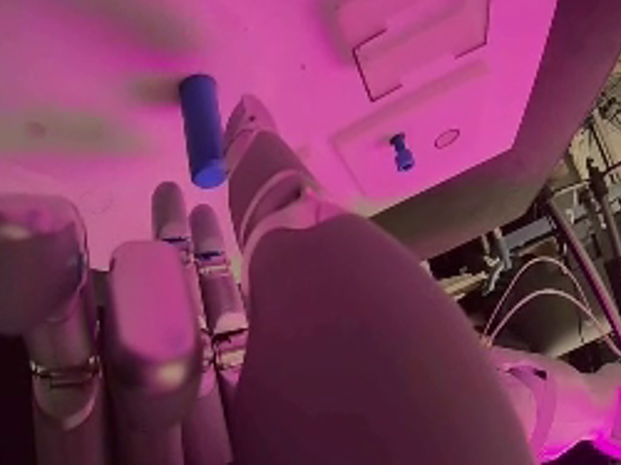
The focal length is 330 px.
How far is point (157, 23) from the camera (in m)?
0.112
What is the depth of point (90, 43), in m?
0.106
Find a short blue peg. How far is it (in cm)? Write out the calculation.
Pixel: (202, 128)
Endpoints: (194, 75), (211, 188)
Apparent span = sqrt((211 - 194)**2 + (188 - 75)**2) = 114 px
Real span ~ 4.4 cm
Depth = focal length * real span / apparent span = 330 * 4.4 / 114 = 12.7 cm
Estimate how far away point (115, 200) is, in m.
0.202
